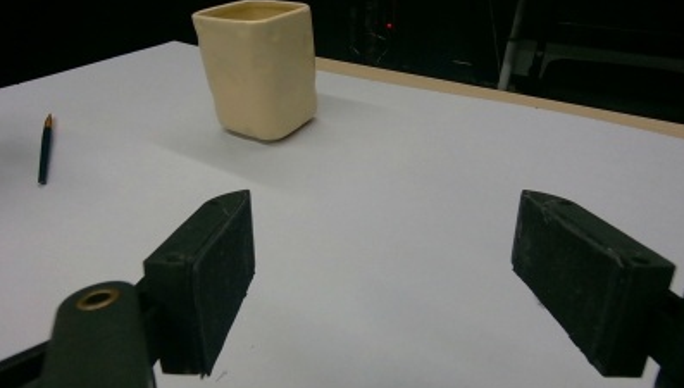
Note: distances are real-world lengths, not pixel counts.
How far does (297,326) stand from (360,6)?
181.5 centimetres

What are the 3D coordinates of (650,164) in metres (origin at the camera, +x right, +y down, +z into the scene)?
(0.258, -0.025, 0.305)

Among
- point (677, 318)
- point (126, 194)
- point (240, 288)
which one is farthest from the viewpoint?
point (126, 194)

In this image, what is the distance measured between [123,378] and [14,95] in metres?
0.59

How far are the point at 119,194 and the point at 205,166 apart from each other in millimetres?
69

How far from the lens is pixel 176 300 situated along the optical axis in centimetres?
6.5

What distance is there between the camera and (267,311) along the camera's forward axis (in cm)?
20.9

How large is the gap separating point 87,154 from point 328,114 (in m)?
0.23

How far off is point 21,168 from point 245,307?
0.915 feet

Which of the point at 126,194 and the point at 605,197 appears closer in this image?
the point at 605,197

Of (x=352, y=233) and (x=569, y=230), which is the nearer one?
(x=569, y=230)

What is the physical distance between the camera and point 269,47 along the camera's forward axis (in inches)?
11.82

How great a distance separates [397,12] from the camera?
1.80m

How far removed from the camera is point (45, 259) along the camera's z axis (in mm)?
246

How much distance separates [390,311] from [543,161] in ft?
0.68

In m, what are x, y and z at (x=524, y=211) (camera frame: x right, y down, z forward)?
(0.045, 0.004, 0.091)

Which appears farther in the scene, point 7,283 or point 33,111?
point 33,111

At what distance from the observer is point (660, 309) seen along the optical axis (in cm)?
6.3

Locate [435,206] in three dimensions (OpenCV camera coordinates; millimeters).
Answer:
(69, 9, 275)

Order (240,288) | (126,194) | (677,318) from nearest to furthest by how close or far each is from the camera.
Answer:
(677,318)
(240,288)
(126,194)

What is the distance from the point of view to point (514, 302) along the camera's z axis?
206 mm

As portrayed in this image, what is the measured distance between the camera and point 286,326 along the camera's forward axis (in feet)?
0.66

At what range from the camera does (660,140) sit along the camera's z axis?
336 millimetres
